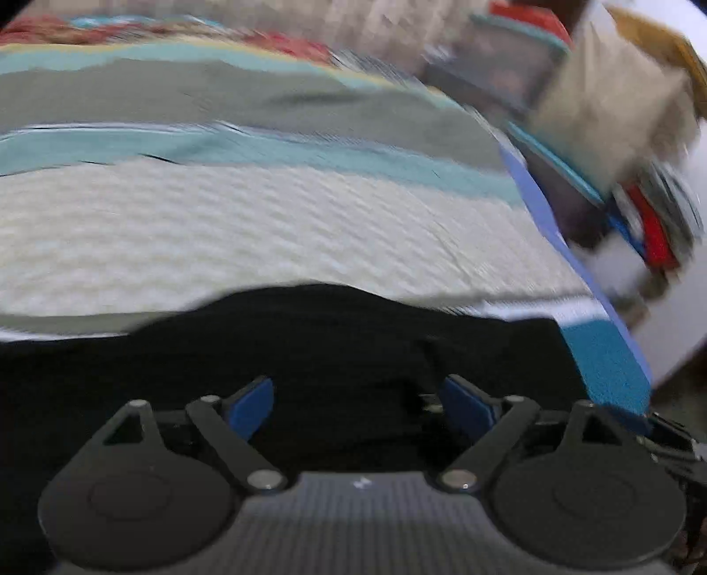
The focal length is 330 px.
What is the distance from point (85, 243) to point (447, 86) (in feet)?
4.160

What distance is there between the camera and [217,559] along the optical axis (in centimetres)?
3.6

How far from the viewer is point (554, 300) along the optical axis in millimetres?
439

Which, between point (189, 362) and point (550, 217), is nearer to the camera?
point (189, 362)

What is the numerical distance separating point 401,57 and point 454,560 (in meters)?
1.542

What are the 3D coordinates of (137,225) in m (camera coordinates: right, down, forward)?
(-0.228, -0.079, 0.270)

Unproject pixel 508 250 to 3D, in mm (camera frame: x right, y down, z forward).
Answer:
(238, -87, 492)

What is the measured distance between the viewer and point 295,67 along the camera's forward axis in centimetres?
56.1

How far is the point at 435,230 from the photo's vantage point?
44.8 cm

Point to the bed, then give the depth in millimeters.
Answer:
(274,230), 331 millimeters

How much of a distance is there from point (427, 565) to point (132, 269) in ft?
0.980

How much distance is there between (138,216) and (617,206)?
892mm

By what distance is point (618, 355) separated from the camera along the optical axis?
1.395 ft

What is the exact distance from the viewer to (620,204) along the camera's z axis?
1.847ft

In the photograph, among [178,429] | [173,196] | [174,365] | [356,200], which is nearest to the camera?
[178,429]

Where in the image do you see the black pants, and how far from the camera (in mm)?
[335, 335], 251 mm

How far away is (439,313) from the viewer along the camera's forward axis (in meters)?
0.310

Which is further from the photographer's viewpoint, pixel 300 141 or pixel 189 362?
pixel 300 141

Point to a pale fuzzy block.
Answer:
(619, 110)

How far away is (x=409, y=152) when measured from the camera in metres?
0.580
